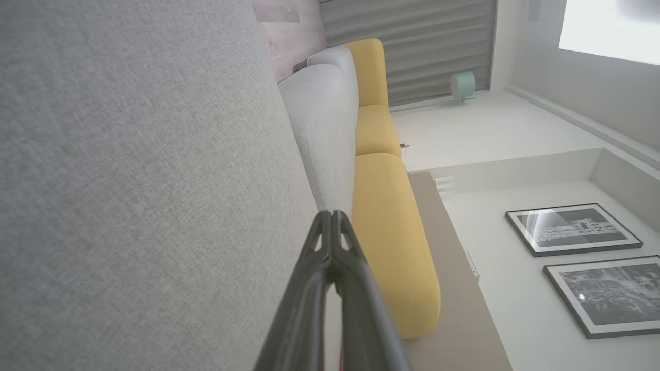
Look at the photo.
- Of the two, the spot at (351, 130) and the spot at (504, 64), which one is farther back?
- the spot at (504, 64)
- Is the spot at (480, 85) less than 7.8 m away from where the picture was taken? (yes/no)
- yes
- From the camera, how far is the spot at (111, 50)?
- 0.13 m
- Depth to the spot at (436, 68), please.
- 3.37 m
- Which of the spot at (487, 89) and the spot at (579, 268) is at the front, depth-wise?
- the spot at (579, 268)
